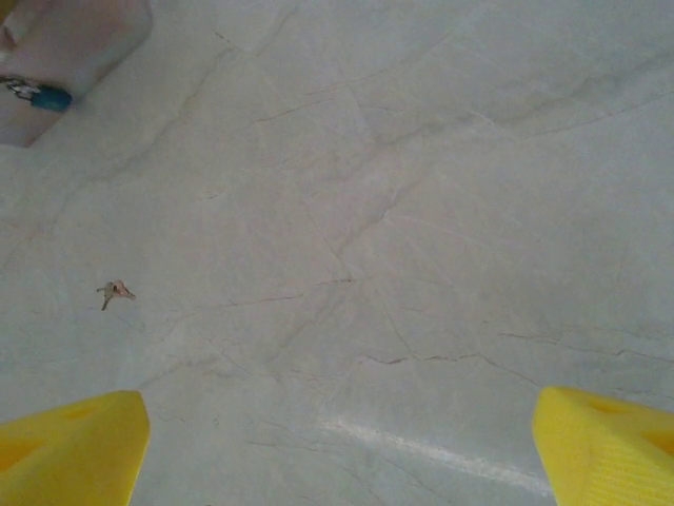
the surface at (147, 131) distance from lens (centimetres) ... 33.9
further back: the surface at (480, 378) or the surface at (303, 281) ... surface at (303, 281)
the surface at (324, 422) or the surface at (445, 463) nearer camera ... surface at (445, 463)
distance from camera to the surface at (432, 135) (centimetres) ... 21.9
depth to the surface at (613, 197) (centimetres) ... 17.9
